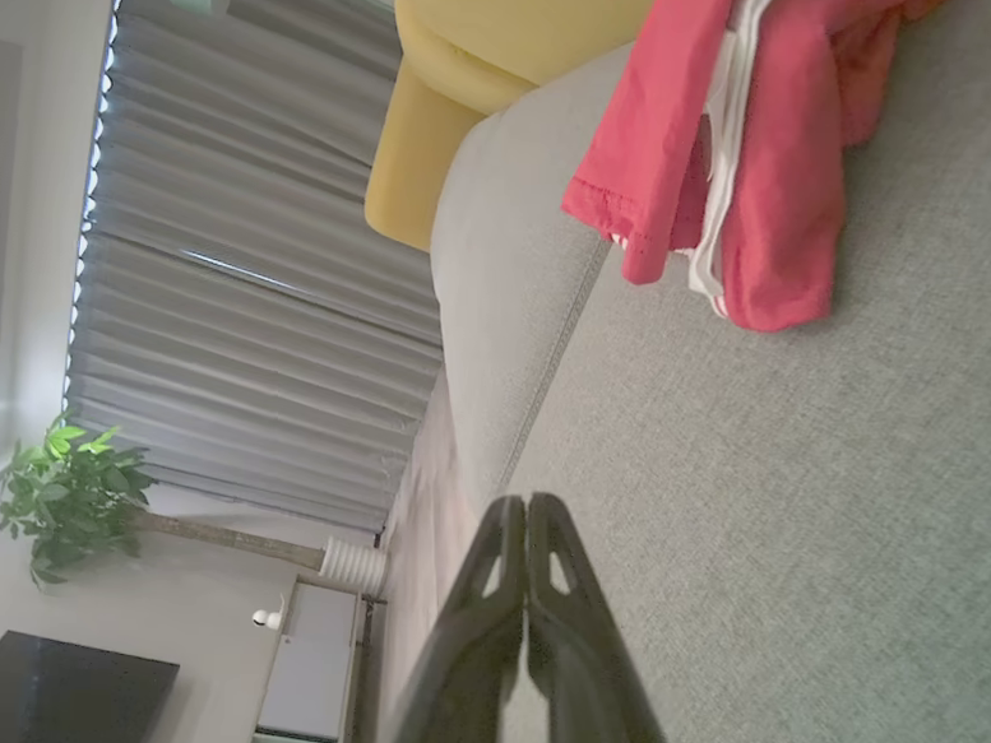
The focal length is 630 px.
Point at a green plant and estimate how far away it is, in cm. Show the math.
Position in the image: (66, 491)
Edges: (40, 445), (114, 552)
Size in the image = √((114 − 40)² + (552 − 445)²) = 130 px
True size ≈ 65.6 cm
Distance from the camera = focal length × true size / size in the image = 630 × 65.6 / 130 = 317.9 cm
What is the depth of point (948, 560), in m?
0.14
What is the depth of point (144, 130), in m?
3.17
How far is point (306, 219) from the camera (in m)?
3.50
